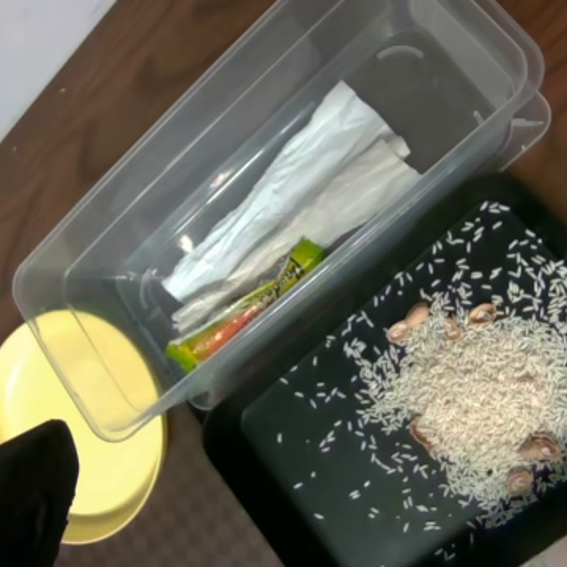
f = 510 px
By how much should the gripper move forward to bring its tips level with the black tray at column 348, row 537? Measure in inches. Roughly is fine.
7in.
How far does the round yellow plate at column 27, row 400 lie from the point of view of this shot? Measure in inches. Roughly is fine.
17in.
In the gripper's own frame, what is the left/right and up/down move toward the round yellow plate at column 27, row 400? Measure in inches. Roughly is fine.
Left by 10in; down by 8in.
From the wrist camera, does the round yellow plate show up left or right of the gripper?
Left.
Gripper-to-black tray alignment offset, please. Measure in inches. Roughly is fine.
Right by 1in; down by 9in.
